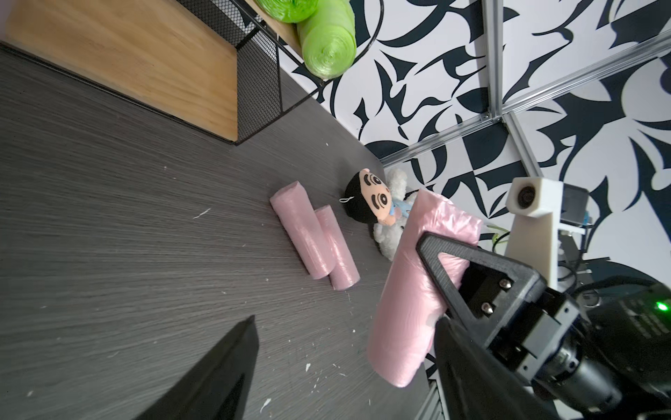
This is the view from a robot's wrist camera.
If the photo is rotated 180 degrees, on which side of the outermost green roll at (294, 13) does the pink roll at (411, 307) appear, left or right?
=> Left
If the pink roll at (411, 307) were moved halfway toward the outermost green roll at (294, 13), would it then be right of the outermost green roll at (294, 13) in the camera's view?
=> Yes
